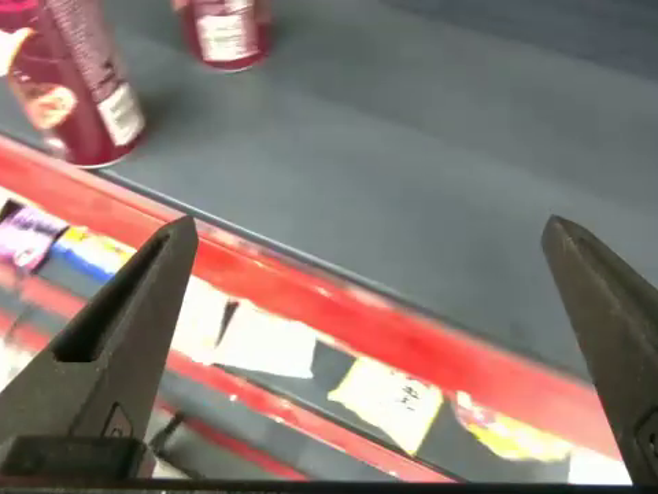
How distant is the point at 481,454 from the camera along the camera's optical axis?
24.97 inches

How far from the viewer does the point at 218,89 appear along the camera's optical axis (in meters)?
0.350

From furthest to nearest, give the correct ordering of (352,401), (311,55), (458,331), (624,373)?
(352,401) → (311,55) → (458,331) → (624,373)

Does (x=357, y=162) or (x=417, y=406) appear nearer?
(x=357, y=162)

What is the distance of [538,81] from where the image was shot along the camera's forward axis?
1.213 feet

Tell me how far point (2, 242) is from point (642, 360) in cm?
89.3

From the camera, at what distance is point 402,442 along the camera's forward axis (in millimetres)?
619

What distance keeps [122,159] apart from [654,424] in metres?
0.317

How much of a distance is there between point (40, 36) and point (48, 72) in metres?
0.020

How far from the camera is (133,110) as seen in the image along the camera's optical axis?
0.294m

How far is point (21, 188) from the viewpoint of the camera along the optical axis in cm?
33.3

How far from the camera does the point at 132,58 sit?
37.1 centimetres

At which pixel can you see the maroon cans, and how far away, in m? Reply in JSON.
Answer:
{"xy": [67, 76], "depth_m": 0.242}

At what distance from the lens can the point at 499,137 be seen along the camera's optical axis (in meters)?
0.334

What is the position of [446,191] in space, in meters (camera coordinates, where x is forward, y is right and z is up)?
(0.305, 0.080, 0.038)

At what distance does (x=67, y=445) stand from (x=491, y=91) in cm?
37.6

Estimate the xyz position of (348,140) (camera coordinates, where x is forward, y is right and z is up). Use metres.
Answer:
(0.326, 0.015, 0.078)

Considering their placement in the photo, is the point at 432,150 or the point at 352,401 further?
the point at 352,401
